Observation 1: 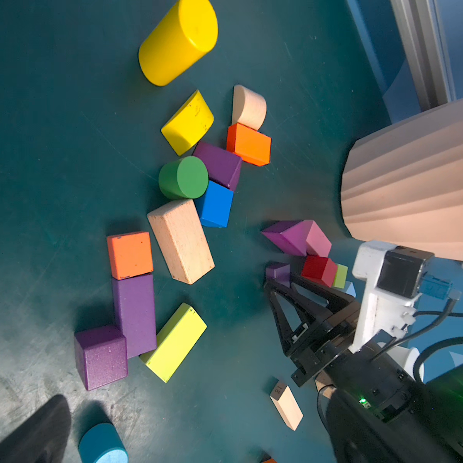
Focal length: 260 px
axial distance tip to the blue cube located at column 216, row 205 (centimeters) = 14.9
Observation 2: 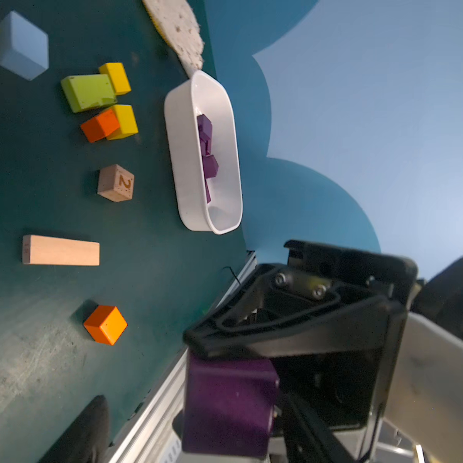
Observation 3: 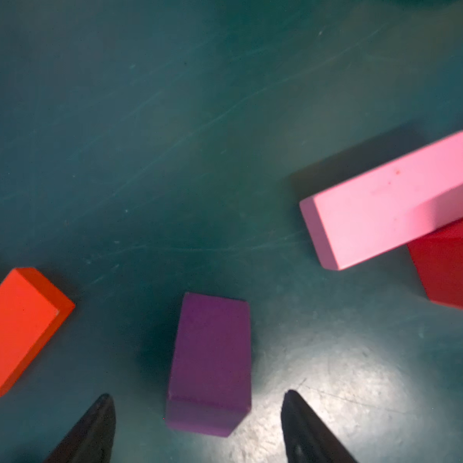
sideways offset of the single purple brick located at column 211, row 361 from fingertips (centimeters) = right: 0.5
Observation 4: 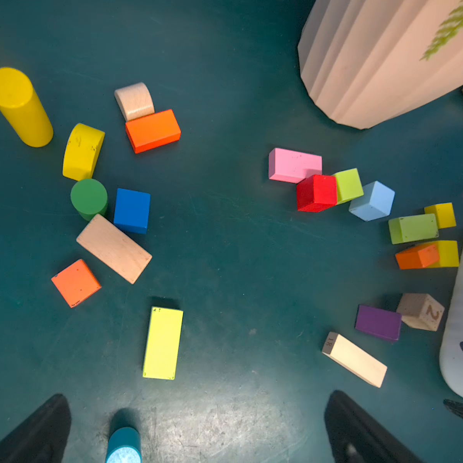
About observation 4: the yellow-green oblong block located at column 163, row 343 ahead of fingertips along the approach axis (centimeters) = 11.6
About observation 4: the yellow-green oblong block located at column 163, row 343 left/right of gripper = left
